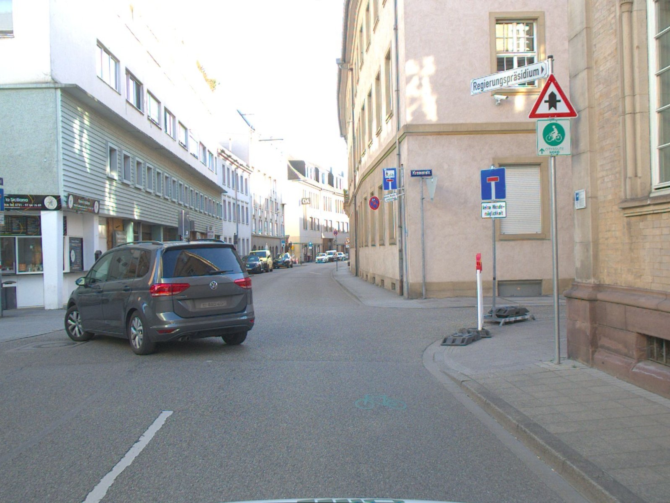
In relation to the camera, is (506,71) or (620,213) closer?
(620,213)

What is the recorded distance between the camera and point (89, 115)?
22.3 meters

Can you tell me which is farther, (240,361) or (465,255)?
(465,255)

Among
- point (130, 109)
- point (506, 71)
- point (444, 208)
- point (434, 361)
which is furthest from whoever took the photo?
point (130, 109)

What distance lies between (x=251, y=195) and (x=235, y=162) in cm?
878

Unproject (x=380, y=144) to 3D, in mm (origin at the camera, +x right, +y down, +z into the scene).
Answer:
(1797, -4048, 26960)

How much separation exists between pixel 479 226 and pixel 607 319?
12952 millimetres

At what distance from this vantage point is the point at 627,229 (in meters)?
7.42

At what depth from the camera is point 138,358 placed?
31.1 feet

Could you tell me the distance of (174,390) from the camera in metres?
7.23

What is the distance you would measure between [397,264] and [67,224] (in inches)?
434

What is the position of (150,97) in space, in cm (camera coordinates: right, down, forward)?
(-896, -713, 3253)

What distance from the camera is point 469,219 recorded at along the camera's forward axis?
20.6 meters

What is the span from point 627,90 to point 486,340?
4895mm

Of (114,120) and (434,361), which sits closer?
(434,361)

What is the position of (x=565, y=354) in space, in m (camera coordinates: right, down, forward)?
(2.96, 1.26, 8.76)

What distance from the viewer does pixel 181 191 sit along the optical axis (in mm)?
38407

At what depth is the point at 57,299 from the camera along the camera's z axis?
784 inches

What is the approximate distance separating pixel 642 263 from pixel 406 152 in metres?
13.9

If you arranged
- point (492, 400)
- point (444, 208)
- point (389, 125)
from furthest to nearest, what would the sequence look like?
point (389, 125) → point (444, 208) → point (492, 400)

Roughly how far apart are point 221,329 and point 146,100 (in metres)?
24.0

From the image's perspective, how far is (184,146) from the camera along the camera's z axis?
4138 centimetres

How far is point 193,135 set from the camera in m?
44.3
